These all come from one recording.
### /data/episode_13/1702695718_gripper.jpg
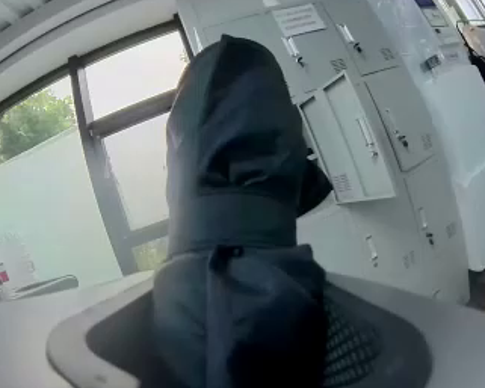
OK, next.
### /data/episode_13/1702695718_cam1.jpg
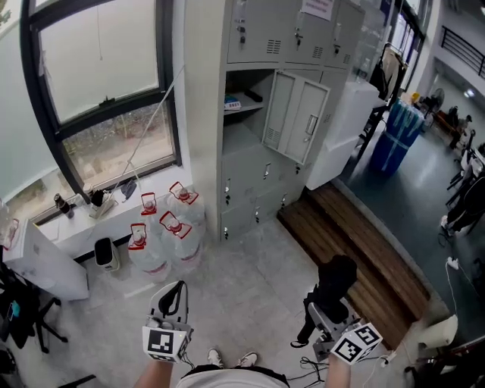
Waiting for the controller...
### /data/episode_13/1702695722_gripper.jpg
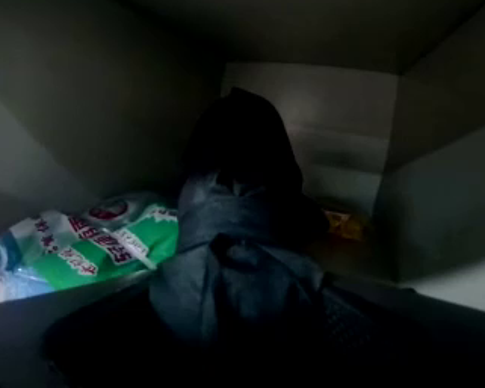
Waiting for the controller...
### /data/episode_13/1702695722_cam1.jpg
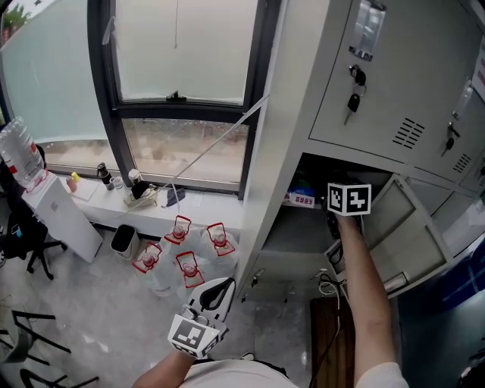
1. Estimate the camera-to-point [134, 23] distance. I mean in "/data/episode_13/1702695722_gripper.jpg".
0.17 m
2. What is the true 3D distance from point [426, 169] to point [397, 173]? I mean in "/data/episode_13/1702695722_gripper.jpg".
0.07 m
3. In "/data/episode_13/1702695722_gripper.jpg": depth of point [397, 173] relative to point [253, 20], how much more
0.07 m
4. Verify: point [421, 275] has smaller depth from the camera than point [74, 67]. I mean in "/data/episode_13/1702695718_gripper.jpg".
yes
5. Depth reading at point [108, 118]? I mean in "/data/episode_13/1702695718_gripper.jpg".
1.40 m
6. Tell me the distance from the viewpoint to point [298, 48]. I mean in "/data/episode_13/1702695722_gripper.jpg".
0.24 m
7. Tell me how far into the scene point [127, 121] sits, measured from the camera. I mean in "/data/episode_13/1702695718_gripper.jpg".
1.43 m
